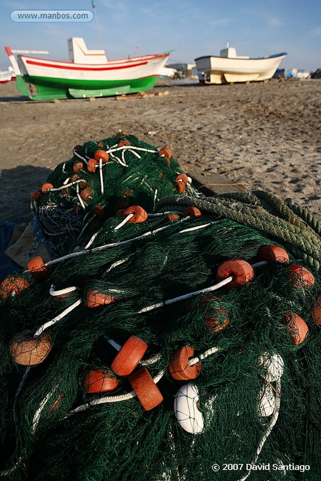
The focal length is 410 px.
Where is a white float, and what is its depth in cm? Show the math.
Pixel: (188, 409)
Endpoints: (184, 384), (193, 434)
Span in the image = sqrt((193 - 184)^2 + (434 - 384)^2) = 51 px
Real span: about 16.2 cm
Distance from the camera = focal length * real span / span in the image = 410 * 16.2 / 51 = 130.2 cm
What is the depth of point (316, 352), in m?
1.52
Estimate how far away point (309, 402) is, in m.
1.52
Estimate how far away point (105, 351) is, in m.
1.43
